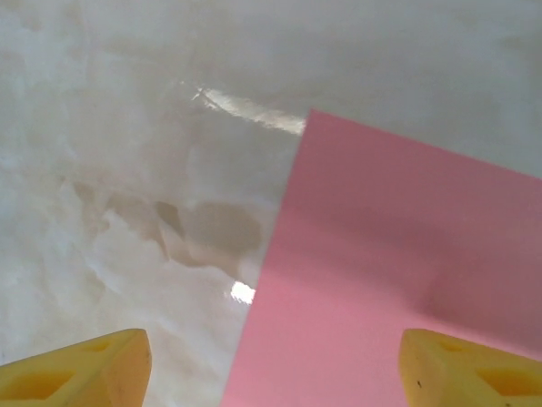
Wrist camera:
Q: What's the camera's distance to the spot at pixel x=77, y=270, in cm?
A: 14.2
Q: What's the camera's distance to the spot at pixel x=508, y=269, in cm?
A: 9.4
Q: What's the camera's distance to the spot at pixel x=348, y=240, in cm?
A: 10.6
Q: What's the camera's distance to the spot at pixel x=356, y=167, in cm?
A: 10.1
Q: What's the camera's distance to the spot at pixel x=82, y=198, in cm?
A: 13.3
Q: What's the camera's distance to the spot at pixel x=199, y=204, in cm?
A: 11.8
